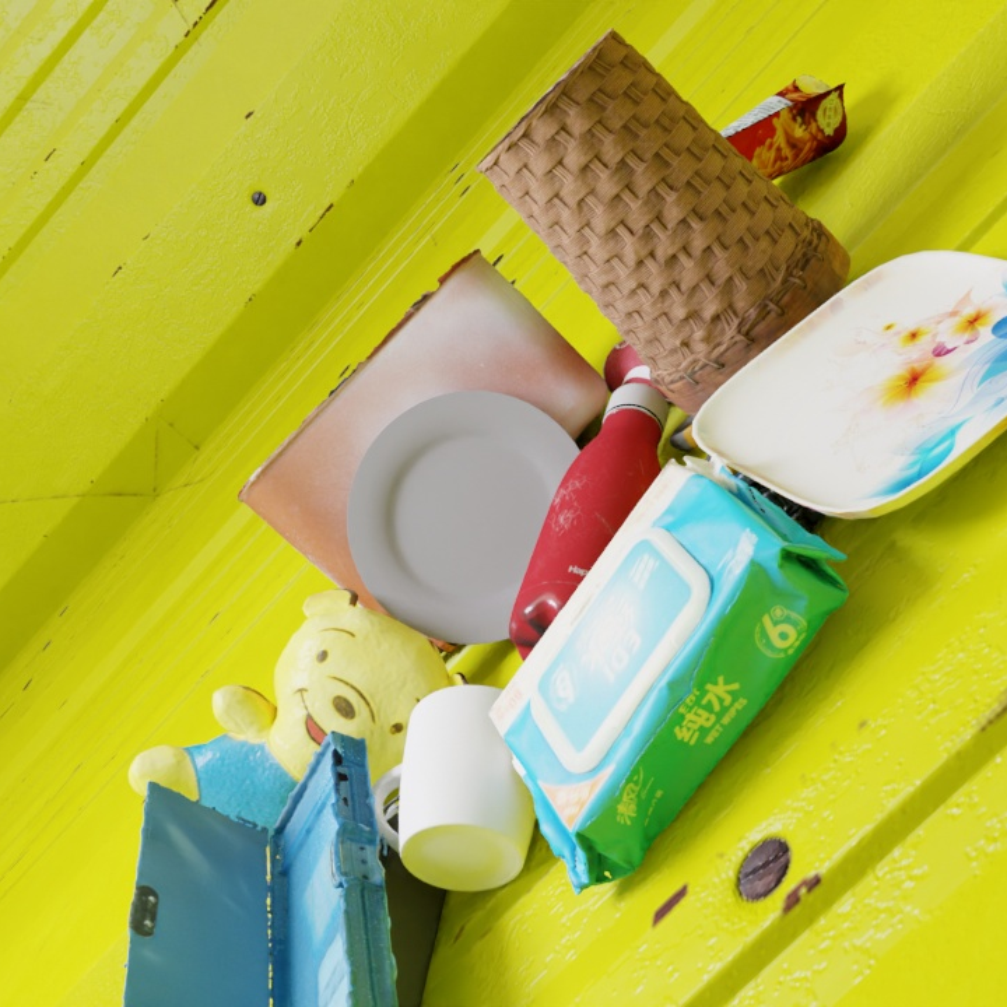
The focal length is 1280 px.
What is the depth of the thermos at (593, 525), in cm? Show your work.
Opposite edges: (659, 390), (511, 641)
Physical span across the view ≈ 19.0 cm
Span in the image = √((659 - 511)² + (641 - 390)²) = 291 px
Distance = focal length × physical span / span in the image = 1280 × 19.0 / 291 = 83.6 cm
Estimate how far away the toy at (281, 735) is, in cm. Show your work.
Opposite edges: (137, 793), (354, 595)
Physical span across the view ≈ 20.3 cm
Span in the image = √((354 - 137)² + (793 - 595)²) = 294 px
Distance = focal length × physical span / span in the image = 1280 × 20.3 / 294 = 88.4 cm
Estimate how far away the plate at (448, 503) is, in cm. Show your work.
Opposite edges: (507, 394), (418, 631)
Physical span across the view ≈ 17.9 cm
Span in the image = √((507 - 418)² + (631 - 394)²) = 253 px
Distance = focal length × physical span / span in the image = 1280 × 17.9 / 253 = 90.6 cm
